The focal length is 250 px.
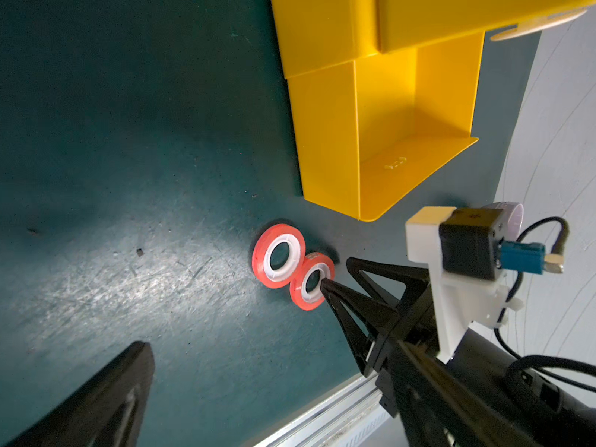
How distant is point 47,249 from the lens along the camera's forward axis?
110 millimetres

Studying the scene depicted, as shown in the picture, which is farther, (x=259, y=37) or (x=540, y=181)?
(x=540, y=181)

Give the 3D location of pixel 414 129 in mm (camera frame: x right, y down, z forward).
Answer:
(130, -101, 297)

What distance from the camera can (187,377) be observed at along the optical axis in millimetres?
181

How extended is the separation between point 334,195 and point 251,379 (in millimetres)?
170

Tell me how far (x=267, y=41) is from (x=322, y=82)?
4.8cm

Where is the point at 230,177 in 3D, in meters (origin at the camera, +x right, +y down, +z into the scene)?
(-0.047, -0.029, 0.167)

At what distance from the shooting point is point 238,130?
0.16 meters

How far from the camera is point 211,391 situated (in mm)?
199

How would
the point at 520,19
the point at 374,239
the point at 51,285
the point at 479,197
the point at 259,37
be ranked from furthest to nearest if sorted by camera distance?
the point at 479,197, the point at 374,239, the point at 259,37, the point at 51,285, the point at 520,19

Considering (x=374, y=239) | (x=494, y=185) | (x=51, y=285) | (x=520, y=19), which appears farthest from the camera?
(x=494, y=185)

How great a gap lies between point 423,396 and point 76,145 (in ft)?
0.56

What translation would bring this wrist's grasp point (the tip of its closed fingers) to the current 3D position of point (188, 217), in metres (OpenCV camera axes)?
(-0.060, -0.051, 0.057)

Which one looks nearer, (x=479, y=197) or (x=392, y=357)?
(x=392, y=357)

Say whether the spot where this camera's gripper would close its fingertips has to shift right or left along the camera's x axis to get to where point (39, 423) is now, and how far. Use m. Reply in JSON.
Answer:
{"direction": "left", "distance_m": 0.052}

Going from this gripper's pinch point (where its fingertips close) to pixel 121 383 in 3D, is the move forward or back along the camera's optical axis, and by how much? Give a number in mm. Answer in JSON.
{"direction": "back", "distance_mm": 23}

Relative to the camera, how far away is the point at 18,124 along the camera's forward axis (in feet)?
0.31

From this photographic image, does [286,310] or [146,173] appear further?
[286,310]

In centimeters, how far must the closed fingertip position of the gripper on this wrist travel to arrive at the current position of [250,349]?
13.7

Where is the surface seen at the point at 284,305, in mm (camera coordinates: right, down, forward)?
(-14, 70, 231)

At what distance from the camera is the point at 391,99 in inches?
10.10

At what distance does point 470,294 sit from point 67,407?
0.612ft

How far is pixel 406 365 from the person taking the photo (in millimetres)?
92

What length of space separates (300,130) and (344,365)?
28.4 centimetres

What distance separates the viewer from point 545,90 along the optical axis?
23.13 inches

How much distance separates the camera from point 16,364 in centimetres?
11.2

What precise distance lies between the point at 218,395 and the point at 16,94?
0.732ft
